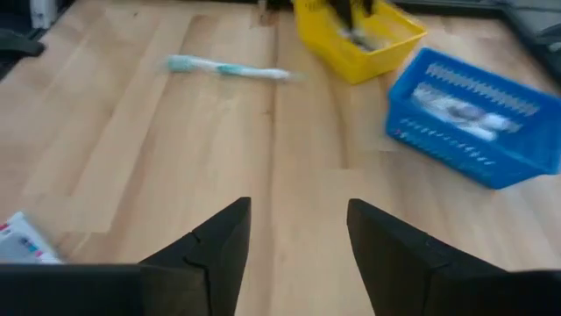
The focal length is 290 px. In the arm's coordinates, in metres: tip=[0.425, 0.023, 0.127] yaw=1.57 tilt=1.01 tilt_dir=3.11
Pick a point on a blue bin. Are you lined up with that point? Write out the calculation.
Blue bin: pixel (501, 161)
Where the gripper would land if lowered vertically: (284, 292)
Offset right in the image ≈ 0.193 m
Offset up in the image ≈ 0.100 m
Image right, in the arm's axes = (cos(yaw), sin(yaw)) = (cos(1.57), sin(1.57)) = (0.001, 1.000)
Image up, in the arm's axes = (-sin(yaw), cos(yaw)) = (-1.000, 0.001)
Move = offset right × image right + offset up × image up = 0.193 × (0.001, 1.000) + 0.100 × (-1.000, 0.001) = (-0.100, 0.193) m
Goal = tip + move = (0.425, 0.023) + (-0.100, 0.193) = (0.325, 0.216) m
Distance to move = √((-0.100)² + 0.193²) = 0.217 m
Lined up (within 0.02 m)? 0.217 ≥ 0.02, so no
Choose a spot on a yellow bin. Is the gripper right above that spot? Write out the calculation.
Yellow bin: pixel (359, 65)
Where the gripper would land if lowered vertically: (284, 292)
Offset right in the image ≈ 0.089 m
Offset up in the image ≈ 0.238 m
Image right, in the arm's axes = (cos(yaw), sin(yaw)) = (cos(1.57), sin(1.57)) = (0.001, 1.000)
Image up, in the arm's axes = (-sin(yaw), cos(yaw)) = (-1.000, 0.001)
Move = offset right × image right + offset up × image up = 0.089 × (0.001, 1.000) + 0.238 × (-1.000, 0.001) = (-0.238, 0.089) m
Goal = tip + move = (0.425, 0.023) + (-0.238, 0.089) = (0.187, 0.112) m
Distance to move = √((-0.238)² + 0.089²) = 0.254 m
Lined up (within 0.02 m)? 0.254 ≥ 0.02, so no
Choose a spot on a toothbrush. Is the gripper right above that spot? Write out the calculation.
Toothbrush: pixel (181, 62)
Where the gripper would land if lowered vertically: (284, 292)
Offset right in the image ≈ -0.128 m
Offset up in the image ≈ 0.263 m
Image right, in the arm's axes = (cos(yaw), sin(yaw)) = (cos(1.57), sin(1.57)) = (0.001, 1.000)
Image up, in the arm's axes = (-sin(yaw), cos(yaw)) = (-1.000, 0.001)
Move = offset right × image right + offset up × image up = -0.128 × (0.001, 1.000) + 0.263 × (-1.000, 0.001) = (-0.263, -0.128) m
Goal = tip + move = (0.425, 0.023) + (-0.263, -0.128) = (0.162, -0.105) m
Distance to move = √((-0.263)² + (-0.128)²) = 0.292 m
Lined up (within 0.02 m)? 0.292 ≥ 0.02, so no
